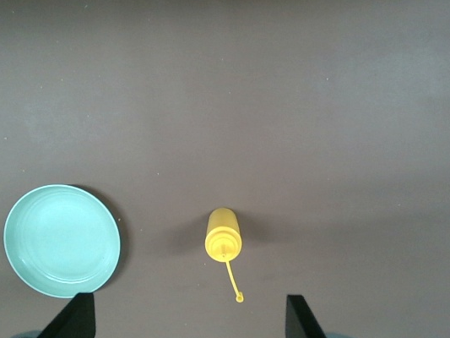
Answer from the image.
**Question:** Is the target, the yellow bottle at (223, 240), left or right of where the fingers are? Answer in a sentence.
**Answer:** In the photo, the yellow bottle at (223, 240) is found to the right of the gripper.

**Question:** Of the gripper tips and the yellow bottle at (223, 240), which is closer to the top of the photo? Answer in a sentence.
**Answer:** The yellow bottle at (223, 240) is nearer the top of the photo than the gripper tips.

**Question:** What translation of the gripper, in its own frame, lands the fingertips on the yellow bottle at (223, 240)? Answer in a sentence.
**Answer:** The hand-frame displacement from the fingertips to the yellow bottle at (223, 240) is 2.4 cm right, 4.1 cm down and 24.5 cm forward.

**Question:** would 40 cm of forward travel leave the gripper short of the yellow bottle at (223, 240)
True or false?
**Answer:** False

